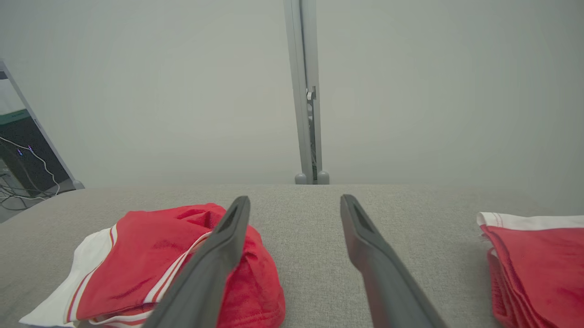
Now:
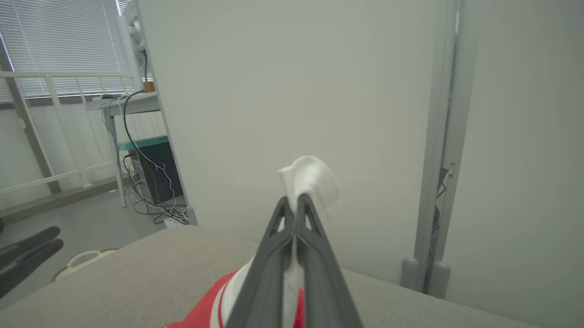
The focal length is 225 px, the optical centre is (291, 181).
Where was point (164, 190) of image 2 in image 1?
[40, 175]
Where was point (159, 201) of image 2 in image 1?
[39, 190]
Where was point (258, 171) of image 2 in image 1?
[148, 123]
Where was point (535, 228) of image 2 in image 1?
[374, 129]
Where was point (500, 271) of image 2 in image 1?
[358, 167]
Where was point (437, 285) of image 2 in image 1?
hidden
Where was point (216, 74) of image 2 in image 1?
[71, 16]
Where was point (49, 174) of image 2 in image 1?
out of view
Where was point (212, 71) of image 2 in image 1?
[65, 13]
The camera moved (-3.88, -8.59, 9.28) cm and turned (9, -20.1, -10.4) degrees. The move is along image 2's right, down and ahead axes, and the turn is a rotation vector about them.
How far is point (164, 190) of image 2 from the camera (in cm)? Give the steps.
Match in image 1: (40, 175)
Lens distortion: too large to triangulate
Estimated depth ~ 173.3 cm
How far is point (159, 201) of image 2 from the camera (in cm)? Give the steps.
Match in image 1: (39, 190)
Lens distortion: too large to triangulate
Estimated depth ~ 172.3 cm
